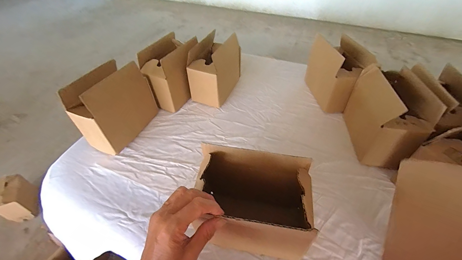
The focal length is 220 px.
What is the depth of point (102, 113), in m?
0.53
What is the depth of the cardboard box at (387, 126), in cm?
49.5
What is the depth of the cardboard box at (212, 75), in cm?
66.3
